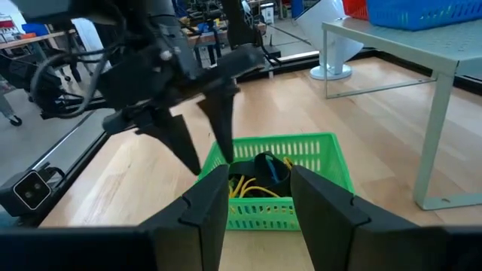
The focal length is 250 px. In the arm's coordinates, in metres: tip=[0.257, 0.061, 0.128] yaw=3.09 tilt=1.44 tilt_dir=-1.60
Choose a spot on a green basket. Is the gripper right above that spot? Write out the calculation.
Green basket: pixel (312, 150)
Where the gripper would land: below the picture
Gap right in the picture ~ 0.060 m
Gap up in the picture ~ 0.171 m
Picture right, in the arm's axes = (cos(yaw), sin(yaw)) = (cos(3.09), sin(3.09)) = (-0.999, 0.052)
Picture up, in the arm's axes = (-sin(yaw), cos(yaw)) = (-0.052, -0.999)
Move = gap right * picture right + gap up * picture up = 0.060 * (-0.999, 0.052) + 0.171 * (-0.052, -0.999) = (-0.069, -0.168) m
New position = tip + move = (0.257, 0.061) + (-0.069, -0.168) = (0.188, -0.107) m
Distance to move = sqrt((-0.069)**2 + (-0.168)**2) = 0.182 m
Lined up (within 0.02 m)? 0.182 >= 0.02, so no
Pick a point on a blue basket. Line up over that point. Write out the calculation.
Blue basket: pixel (401, 14)
Where the gripper would land: below the picture
Gap right in the picture ~ 0.183 m
Gap up in the picture ~ 0.224 m
Picture right, in the arm's axes = (cos(yaw), sin(yaw)) = (cos(3.09), sin(3.09)) = (-0.999, 0.052)
Picture up, in the arm's axes = (-sin(yaw), cos(yaw)) = (-0.052, -0.999)
Move = gap right * picture right + gap up * picture up = 0.183 * (-0.999, 0.052) + 0.224 * (-0.052, -0.999) = (-0.194, -0.214) m
New position = tip + move = (0.257, 0.061) + (-0.194, -0.214) = (0.063, -0.153) m
Distance to move = sqrt((-0.194)**2 + (-0.214)**2) = 0.289 m
Already lined up (within 0.02 m)? 0.289 >= 0.02, so no
